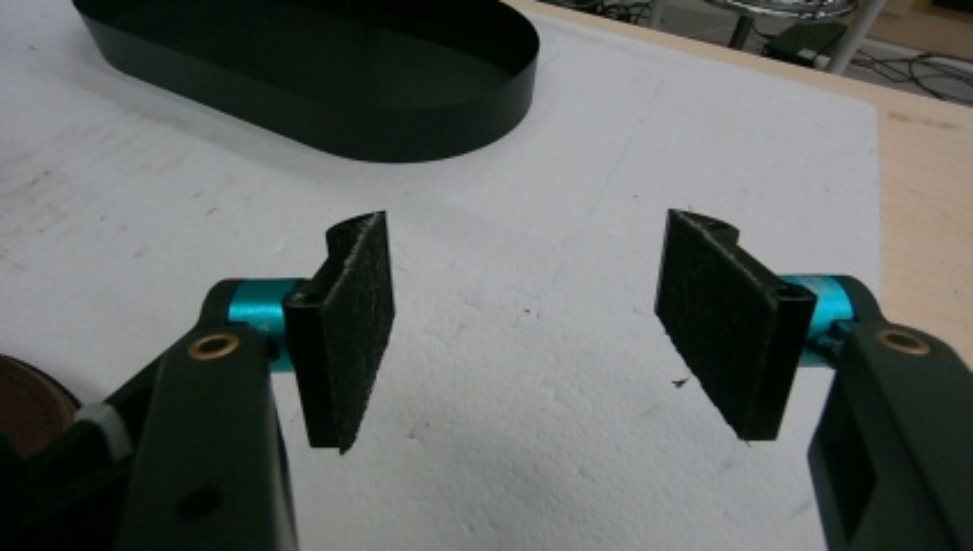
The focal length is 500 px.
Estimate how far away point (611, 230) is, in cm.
22.0
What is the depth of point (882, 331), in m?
0.07
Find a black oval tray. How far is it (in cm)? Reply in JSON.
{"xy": [391, 81], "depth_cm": 29.8}
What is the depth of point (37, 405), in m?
0.13
